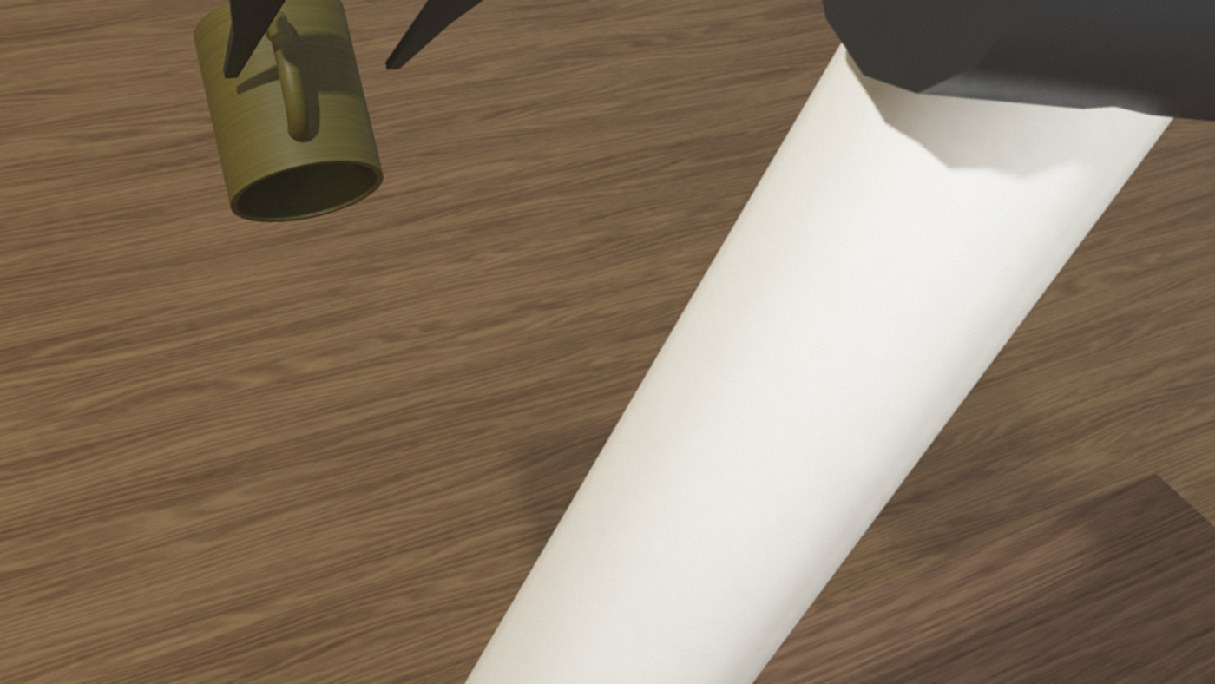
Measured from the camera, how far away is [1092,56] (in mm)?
514

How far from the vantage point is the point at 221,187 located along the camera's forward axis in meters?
2.698

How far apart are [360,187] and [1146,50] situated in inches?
25.91

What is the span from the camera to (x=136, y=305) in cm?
248.4

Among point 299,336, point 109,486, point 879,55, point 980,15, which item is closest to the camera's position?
point 980,15

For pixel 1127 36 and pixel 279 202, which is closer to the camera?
pixel 1127 36

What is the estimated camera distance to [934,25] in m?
0.522

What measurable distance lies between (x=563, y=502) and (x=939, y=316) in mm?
1875

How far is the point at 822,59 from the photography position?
3427 millimetres

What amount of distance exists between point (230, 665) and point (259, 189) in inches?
42.72

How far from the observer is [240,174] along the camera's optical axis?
3.538 ft

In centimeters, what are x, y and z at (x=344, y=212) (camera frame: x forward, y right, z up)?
(273.8, -31.4, 15.5)

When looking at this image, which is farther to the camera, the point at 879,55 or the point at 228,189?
the point at 228,189

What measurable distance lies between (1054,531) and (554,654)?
0.652 meters

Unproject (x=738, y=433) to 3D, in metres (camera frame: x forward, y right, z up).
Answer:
(0.645, 0.037, -0.026)

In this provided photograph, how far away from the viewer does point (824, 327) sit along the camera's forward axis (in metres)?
0.611

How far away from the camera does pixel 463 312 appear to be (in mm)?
2662
